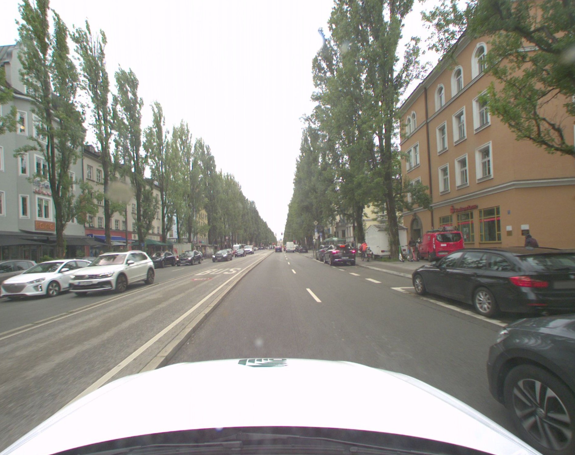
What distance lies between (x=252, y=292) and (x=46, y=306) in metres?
6.47

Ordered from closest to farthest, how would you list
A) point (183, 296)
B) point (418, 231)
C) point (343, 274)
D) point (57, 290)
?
point (183, 296), point (57, 290), point (343, 274), point (418, 231)

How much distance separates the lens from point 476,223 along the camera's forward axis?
80.9ft

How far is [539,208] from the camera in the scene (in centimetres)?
2064

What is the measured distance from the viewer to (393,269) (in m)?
16.9

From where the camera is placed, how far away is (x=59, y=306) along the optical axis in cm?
820

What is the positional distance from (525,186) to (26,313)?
26.3 metres

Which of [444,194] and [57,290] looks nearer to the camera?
[57,290]

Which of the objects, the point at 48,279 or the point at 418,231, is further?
the point at 418,231

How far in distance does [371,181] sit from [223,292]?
56.8ft

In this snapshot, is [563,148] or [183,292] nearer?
[183,292]

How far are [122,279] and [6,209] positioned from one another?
2136cm

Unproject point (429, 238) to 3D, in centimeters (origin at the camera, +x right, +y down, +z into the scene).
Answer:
(954, 84, 2135)

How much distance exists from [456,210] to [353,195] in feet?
28.5

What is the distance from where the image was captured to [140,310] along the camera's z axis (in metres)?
6.60

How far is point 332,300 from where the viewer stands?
8453mm

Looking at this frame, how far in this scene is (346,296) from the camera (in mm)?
8942

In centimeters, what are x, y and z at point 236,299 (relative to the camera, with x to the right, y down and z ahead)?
(-155, 210, 851)

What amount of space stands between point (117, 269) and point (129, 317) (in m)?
6.15

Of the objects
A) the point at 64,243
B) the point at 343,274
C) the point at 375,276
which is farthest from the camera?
the point at 64,243

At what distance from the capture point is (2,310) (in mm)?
7974

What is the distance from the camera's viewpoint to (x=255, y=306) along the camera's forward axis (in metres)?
7.41

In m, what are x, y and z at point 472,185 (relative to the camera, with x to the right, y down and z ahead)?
(14.31, -3.12, 25.11)
